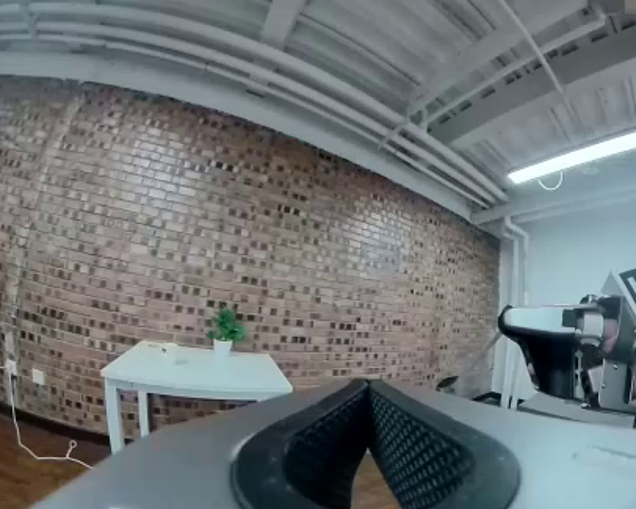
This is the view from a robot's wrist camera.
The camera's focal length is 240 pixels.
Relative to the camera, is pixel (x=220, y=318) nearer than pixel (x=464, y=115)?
Yes.

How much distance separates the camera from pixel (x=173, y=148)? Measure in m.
About 1.5 m.

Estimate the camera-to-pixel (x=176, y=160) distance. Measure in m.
About 1.5 m.

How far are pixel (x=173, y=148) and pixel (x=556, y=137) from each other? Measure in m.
About 3.3 m.

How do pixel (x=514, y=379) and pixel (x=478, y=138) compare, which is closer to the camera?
Pixel (x=478, y=138).

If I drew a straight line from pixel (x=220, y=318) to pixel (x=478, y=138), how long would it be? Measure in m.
About 2.5 m.

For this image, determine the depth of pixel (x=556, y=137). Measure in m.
About 1.5 m.

